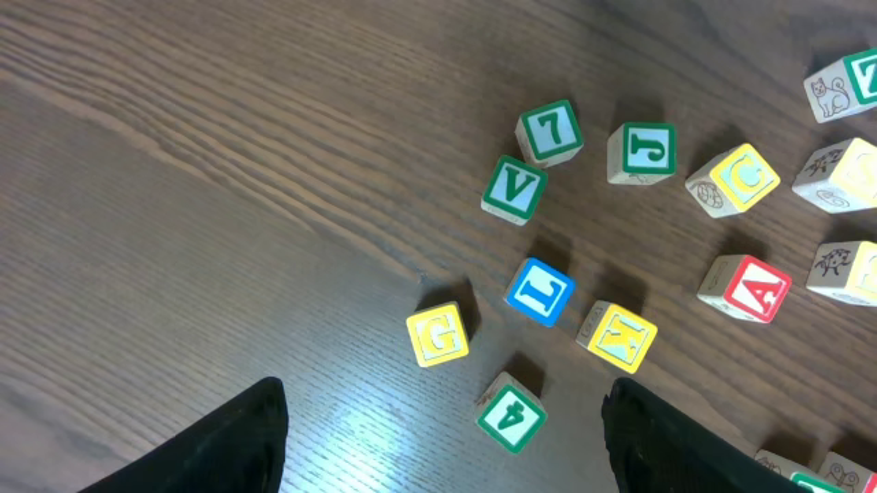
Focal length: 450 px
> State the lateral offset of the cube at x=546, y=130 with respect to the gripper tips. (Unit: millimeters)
I need to move sideways to line up with the cube at x=546, y=130, and the move is 61 mm right.
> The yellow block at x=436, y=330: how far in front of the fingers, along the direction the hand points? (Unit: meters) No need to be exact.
Counting only the direction the gripper points, the yellow block at x=436, y=330 is ahead of the jaw tips by 0.14 m.
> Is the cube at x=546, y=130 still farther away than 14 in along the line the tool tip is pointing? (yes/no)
no
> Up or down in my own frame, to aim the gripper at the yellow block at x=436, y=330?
In the end effector's frame, the vertical direction toward the yellow block at x=436, y=330 is down.
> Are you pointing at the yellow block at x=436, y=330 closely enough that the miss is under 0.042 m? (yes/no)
no
